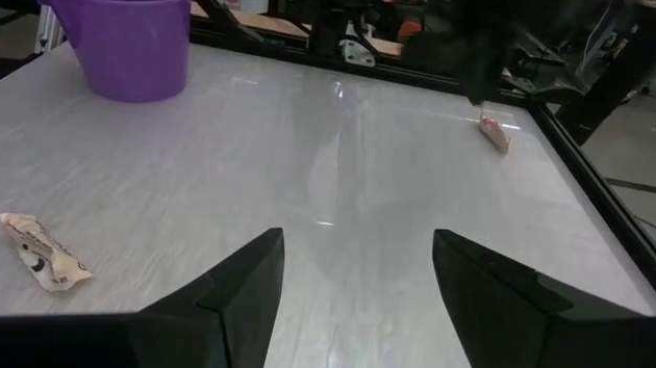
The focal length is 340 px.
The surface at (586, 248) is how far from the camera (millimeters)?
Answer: 358 millimeters
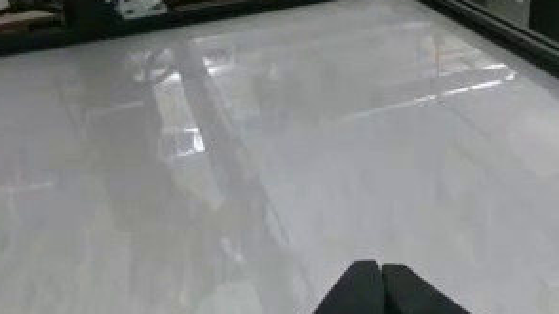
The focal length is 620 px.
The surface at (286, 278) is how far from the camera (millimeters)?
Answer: 313 millimeters
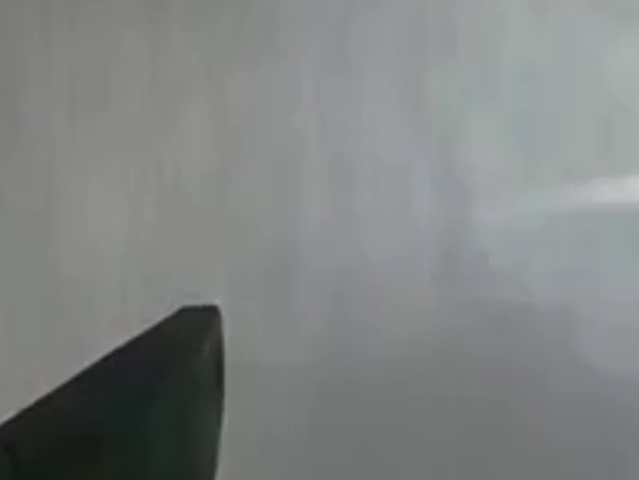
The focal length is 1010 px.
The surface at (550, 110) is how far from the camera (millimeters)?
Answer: 237 millimeters
